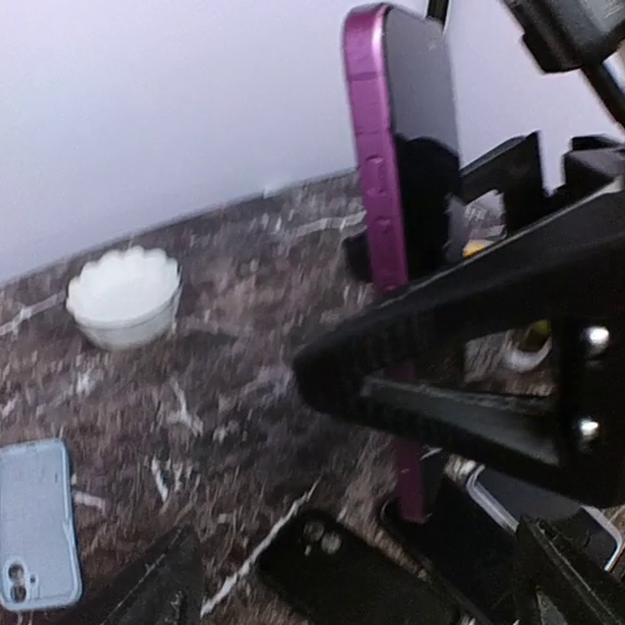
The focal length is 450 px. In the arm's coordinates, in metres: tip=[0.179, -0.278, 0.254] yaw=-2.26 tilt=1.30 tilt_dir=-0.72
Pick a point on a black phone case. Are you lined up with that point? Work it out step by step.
Black phone case: at (320, 567)
Going straight down, the gripper lands: below the image
Error right in the image ≈ 0.004 m
Error up in the image ≈ 0.072 m
Image right, in the arm's axes = (cos(yaw), sin(yaw)) = (cos(-2.26), sin(-2.26)) = (-0.636, -0.772)
Image up, in the arm's axes = (-sin(yaw), cos(yaw)) = (0.772, -0.636)
Move = error right · image right + error up · image up = 0.004 · (-0.636, -0.772) + 0.072 · (0.772, -0.636) = (0.053, -0.049) m
Goal = tip + move = (0.179, -0.278) + (0.053, -0.049) = (0.232, -0.327) m
Distance to move = √(0.053² + (-0.049)²) = 0.072 m
Lined up (within 0.02 m)? 0.072 ≥ 0.02, so no
